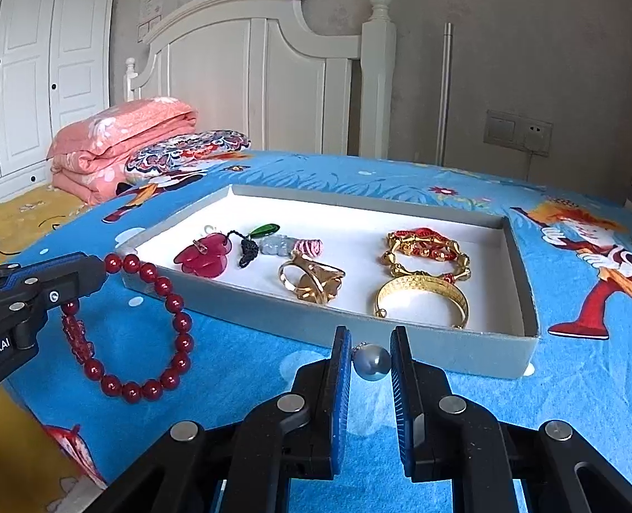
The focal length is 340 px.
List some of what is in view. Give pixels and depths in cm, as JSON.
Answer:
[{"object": "tray", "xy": [421, 340], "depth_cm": 16.4}, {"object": "grey pearl", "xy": [372, 362], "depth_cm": 11.3}]

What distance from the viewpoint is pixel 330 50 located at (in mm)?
869

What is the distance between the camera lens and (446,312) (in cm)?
21.2

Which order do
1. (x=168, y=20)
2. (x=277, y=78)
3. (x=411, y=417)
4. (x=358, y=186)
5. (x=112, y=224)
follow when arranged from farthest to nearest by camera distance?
(x=168, y=20) > (x=277, y=78) > (x=358, y=186) > (x=112, y=224) > (x=411, y=417)

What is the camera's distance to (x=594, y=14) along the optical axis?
18.01 inches

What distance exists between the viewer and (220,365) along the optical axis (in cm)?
18.5

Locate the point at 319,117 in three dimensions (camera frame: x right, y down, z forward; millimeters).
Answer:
(0, -421, 985)

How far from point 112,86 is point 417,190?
2301 mm

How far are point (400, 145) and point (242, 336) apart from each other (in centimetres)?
84.1

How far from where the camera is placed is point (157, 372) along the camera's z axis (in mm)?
179

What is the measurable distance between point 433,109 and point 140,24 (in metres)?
1.763

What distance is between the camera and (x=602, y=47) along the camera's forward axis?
1.592 feet

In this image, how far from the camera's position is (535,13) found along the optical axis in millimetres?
554

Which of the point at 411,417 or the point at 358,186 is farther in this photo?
the point at 358,186

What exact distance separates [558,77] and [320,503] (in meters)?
0.924

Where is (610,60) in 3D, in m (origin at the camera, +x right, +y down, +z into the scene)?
(0.678, -0.481, 0.488)

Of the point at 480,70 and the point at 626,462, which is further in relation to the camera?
the point at 480,70

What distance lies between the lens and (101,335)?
0.674ft
